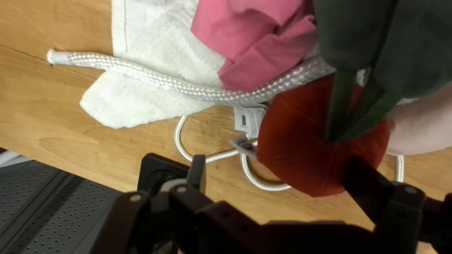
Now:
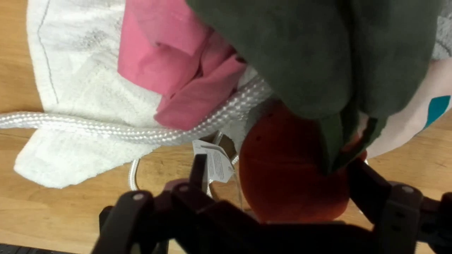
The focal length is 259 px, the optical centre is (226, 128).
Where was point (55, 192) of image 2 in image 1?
[108, 132]
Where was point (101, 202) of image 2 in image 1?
[145, 148]
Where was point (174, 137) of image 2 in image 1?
[232, 97]
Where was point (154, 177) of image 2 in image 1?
[197, 135]
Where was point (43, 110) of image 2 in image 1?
[113, 55]
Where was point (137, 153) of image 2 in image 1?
[188, 110]
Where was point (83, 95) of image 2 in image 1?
[151, 47]
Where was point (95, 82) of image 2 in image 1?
[163, 37]
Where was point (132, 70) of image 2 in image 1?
[205, 31]
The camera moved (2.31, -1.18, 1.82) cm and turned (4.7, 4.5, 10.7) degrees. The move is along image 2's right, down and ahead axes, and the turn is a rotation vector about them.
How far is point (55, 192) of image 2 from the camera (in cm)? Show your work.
In image 1: (108, 132)
Lens distortion: small
Corrected for the turn = (108, 132) rotated by (-4.7, -4.5, -10.7) degrees = (86, 179)
Shift in x = 86 - 55 = 31 px
Pixels from centre = 86 - 226 = -140 px
Depth = (focal length * move right - pixels from centre * move ahead) / shift = (259 * 2.31 - (-140) * 1.82) / 31 = (598.29 - (-254.8)) / 31 = 853.09 / 31 = 27.5 cm
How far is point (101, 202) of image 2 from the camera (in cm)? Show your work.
In image 1: (145, 148)
Lens distortion: small
Corrected for the turn = (145, 148) rotated by (-4.7, -4.5, -10.7) degrees = (128, 188)
Shift in x = 128 - 101 = 27 px
Pixels from centre = 128 - 226 = -98 px
Depth = (focal length * move right - pixels from centre * move ahead) / shift = (259 * 2.31 - (-98) * 1.82) / 27 = (598.29 - (-178.36)) / 27 = 776.65 / 27 = 28.8 cm
